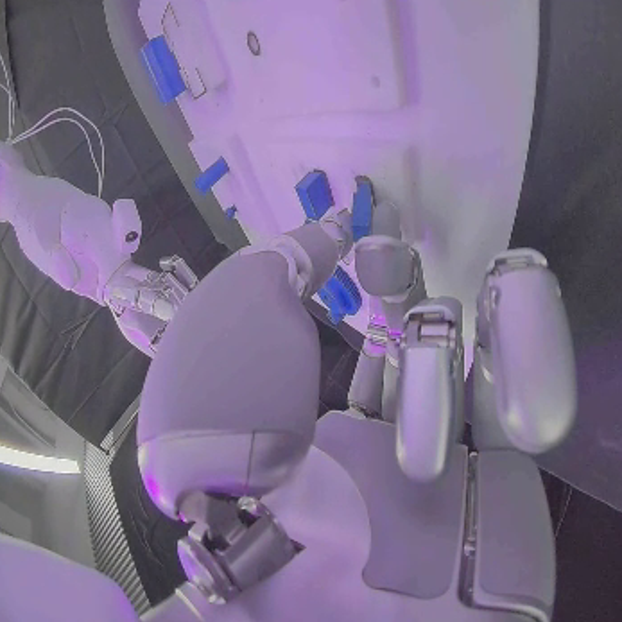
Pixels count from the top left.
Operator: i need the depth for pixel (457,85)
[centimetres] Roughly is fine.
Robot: Somewhere near 6 centimetres.
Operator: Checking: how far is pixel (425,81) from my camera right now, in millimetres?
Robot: Depth: 68 millimetres.
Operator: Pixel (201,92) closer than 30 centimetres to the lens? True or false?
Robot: true
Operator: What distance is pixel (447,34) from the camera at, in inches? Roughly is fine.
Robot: Looks like 2 inches.
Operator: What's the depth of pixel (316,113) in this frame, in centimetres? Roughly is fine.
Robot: That's 12 centimetres.
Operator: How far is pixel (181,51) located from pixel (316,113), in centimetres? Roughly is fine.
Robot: Close to 14 centimetres.
